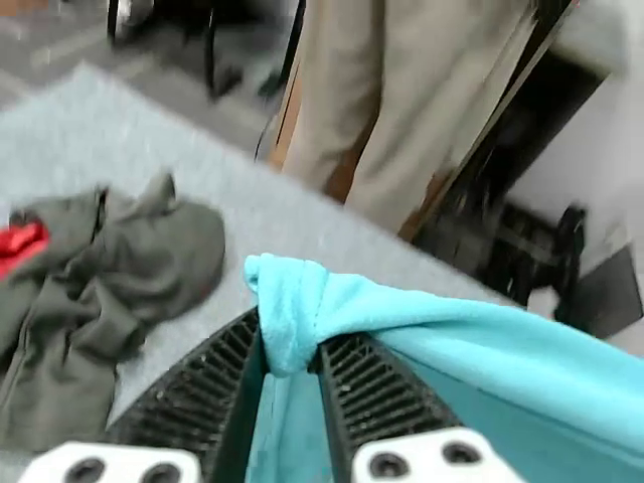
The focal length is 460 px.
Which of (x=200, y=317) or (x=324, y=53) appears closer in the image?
(x=200, y=317)

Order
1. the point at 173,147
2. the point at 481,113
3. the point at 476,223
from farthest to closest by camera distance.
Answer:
the point at 476,223 > the point at 481,113 > the point at 173,147

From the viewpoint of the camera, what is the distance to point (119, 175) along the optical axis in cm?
58.7

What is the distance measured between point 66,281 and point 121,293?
5.0 centimetres

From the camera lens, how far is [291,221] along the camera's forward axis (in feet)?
1.94

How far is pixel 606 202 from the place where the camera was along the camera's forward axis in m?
1.40

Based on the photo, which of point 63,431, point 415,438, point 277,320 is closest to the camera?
point 415,438

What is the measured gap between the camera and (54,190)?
548mm

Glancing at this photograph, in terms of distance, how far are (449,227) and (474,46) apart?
99.1 centimetres

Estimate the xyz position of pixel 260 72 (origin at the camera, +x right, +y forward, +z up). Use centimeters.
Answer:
(-22.4, 202.3, 71.5)

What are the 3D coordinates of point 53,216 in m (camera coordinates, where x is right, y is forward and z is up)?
(-0.267, 0.477, 0.019)

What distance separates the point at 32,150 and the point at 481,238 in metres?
1.36

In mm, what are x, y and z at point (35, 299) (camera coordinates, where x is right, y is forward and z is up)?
(-253, 423, -59)

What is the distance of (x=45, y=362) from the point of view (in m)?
0.40

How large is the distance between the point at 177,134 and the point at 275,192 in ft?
0.57

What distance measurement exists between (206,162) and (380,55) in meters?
0.35

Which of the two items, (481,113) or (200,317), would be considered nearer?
(200,317)

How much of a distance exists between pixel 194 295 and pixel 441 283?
297 mm

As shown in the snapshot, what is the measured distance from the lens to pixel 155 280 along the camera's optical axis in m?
0.46

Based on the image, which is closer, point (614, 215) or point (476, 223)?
point (614, 215)

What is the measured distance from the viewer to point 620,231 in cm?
125.8

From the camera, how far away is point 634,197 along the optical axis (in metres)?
1.27

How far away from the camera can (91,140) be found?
0.62 m
